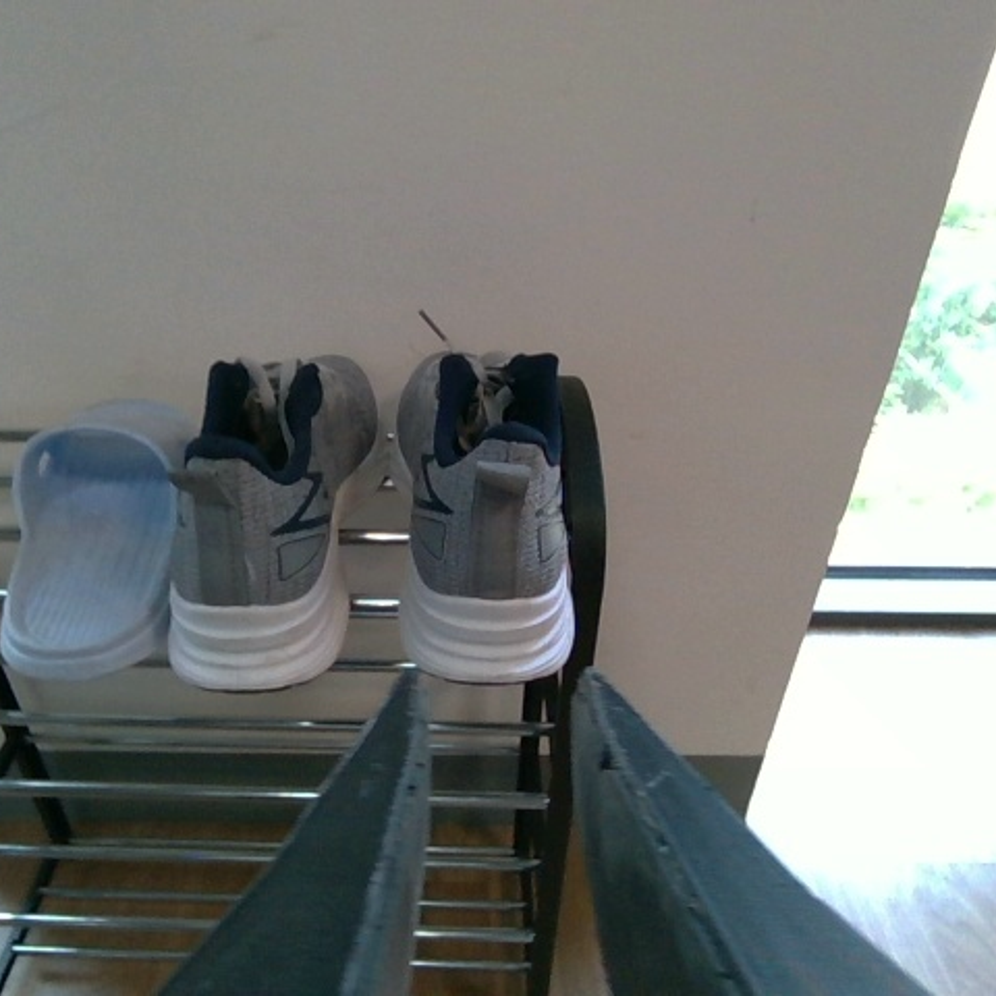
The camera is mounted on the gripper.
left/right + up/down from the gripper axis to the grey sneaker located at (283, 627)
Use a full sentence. To center the grey sneaker located at (283, 627) on the tool axis, the gripper moves 7.2 centimeters to the left and 14.8 centimeters down.
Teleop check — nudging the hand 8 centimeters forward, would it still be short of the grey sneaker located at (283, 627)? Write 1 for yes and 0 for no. 1
